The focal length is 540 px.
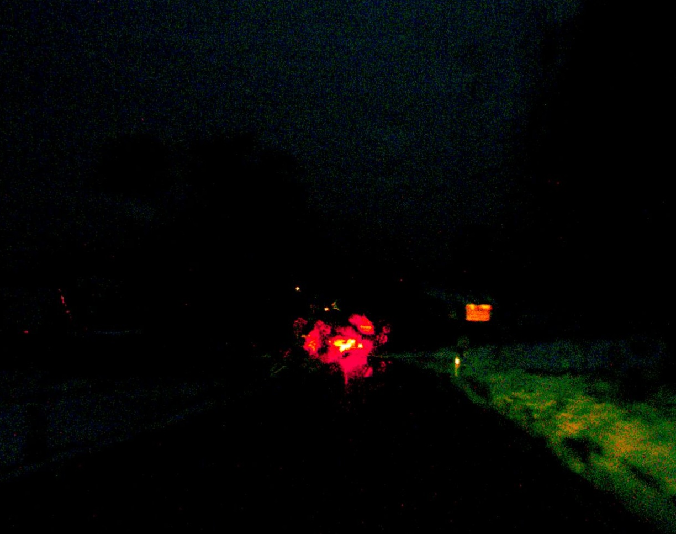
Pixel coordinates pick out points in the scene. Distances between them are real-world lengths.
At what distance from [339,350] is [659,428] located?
39.0 metres

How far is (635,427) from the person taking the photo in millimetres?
6181

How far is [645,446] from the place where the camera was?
5.32 meters

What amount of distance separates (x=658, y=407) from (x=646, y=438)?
154 centimetres

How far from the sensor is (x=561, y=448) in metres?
6.46

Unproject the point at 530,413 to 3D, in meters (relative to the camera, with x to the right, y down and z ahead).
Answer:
(3.39, 2.56, 8.95)

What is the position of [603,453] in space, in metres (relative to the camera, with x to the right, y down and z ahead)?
(3.08, 2.14, 5.66)

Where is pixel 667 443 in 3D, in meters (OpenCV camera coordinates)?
(3.59, 1.88, 5.21)

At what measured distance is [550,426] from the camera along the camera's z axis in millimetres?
7855

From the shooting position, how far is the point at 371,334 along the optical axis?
176 ft

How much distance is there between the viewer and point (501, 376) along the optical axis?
18431mm

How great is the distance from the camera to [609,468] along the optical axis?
17.3ft

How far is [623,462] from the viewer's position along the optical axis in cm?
526

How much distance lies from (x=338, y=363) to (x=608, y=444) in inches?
1535

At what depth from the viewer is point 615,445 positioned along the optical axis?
226 inches
